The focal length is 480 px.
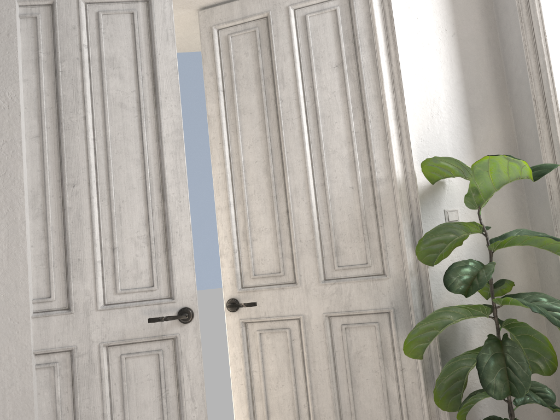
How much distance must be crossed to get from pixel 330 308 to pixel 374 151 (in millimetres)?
884

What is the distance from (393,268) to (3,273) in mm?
1933

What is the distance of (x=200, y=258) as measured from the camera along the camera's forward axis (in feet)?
143

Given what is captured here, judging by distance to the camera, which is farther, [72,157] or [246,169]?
[246,169]

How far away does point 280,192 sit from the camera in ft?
9.12

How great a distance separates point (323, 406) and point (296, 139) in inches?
57.9

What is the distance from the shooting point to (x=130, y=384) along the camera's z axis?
2.36m

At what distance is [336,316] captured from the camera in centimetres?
263

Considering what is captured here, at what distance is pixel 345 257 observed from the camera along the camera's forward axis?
2644 mm

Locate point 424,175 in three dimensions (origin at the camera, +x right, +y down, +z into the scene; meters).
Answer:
(0.75, -0.20, 2.53)

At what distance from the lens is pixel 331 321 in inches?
104

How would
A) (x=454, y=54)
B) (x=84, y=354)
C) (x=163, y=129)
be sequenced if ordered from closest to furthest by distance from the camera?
1. (x=84, y=354)
2. (x=163, y=129)
3. (x=454, y=54)

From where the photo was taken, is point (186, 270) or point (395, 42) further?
point (395, 42)

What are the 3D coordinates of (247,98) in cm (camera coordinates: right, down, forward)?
(-19, -69, 289)

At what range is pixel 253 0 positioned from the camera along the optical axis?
2904mm

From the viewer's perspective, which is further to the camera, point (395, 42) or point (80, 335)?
point (395, 42)

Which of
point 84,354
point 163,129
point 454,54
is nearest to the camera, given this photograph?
point 84,354

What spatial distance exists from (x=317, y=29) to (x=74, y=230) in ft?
5.67

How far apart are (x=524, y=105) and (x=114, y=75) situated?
2.16 m

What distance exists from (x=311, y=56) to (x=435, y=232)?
1.22m

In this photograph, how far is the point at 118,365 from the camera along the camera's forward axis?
92.9 inches

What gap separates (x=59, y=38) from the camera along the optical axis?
8.21ft

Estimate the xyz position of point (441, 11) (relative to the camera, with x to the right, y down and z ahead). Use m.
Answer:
(0.90, -1.13, 2.71)
